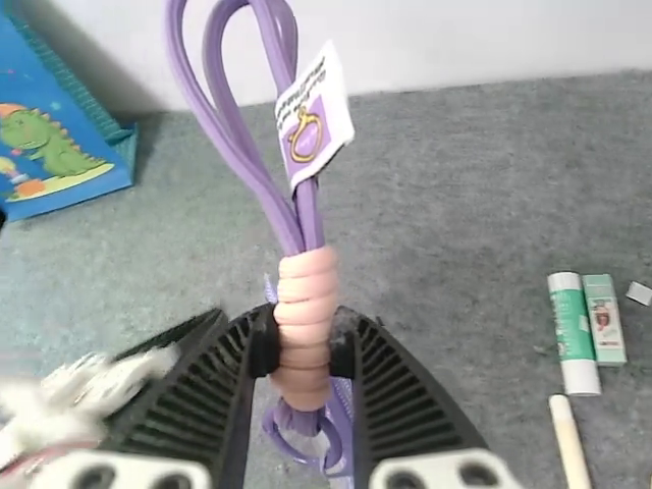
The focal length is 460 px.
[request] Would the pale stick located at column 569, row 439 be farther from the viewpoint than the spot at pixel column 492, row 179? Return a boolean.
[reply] false
